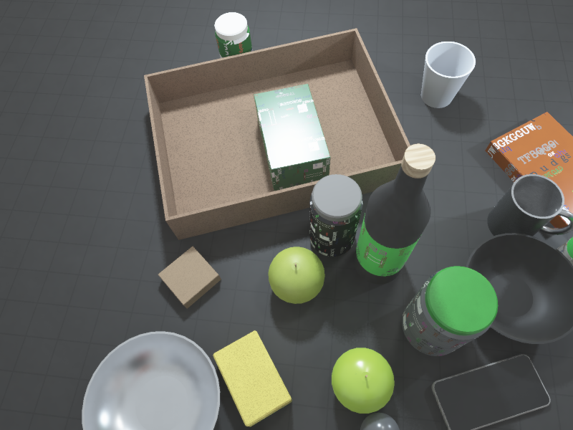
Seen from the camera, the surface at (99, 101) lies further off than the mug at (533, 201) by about 17.8cm.
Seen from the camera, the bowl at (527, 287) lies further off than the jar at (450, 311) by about 15.6cm.
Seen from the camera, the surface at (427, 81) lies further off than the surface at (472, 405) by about 18.5cm.
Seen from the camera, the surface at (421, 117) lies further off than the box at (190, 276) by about 14.1cm.
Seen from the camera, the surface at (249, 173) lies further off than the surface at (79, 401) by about 15.1cm.
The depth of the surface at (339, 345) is 66.1cm.
